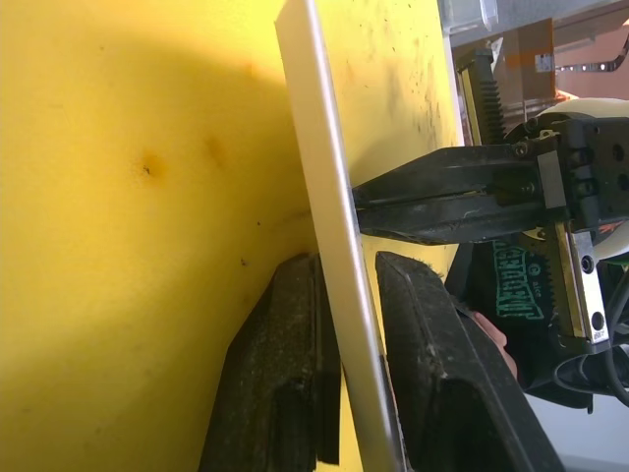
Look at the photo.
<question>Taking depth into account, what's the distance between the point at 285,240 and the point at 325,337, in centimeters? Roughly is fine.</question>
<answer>3</answer>
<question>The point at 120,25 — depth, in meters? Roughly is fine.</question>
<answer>0.06</answer>
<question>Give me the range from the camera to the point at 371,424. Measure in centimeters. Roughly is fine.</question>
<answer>6</answer>
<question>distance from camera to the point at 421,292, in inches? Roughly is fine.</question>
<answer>3</answer>
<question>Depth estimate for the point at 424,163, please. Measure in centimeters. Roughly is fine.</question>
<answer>12</answer>
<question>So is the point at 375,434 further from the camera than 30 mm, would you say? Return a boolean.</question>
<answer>true</answer>
